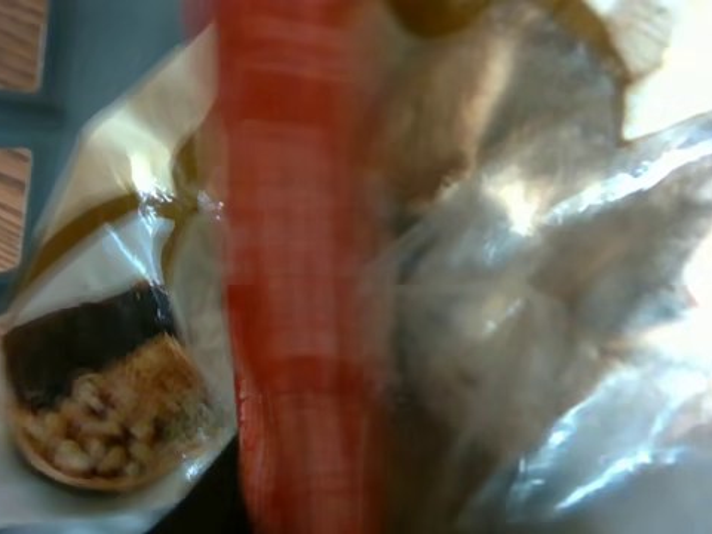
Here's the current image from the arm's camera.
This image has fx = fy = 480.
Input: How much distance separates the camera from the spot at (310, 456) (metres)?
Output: ~0.063 m
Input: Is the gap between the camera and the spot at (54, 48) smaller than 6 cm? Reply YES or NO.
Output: NO
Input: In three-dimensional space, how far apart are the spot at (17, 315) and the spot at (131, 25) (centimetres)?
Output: ~6.3 cm
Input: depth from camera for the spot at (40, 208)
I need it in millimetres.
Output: ~98 mm
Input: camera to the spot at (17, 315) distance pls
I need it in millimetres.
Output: ~101 mm
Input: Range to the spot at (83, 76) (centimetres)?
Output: ~9.2 cm
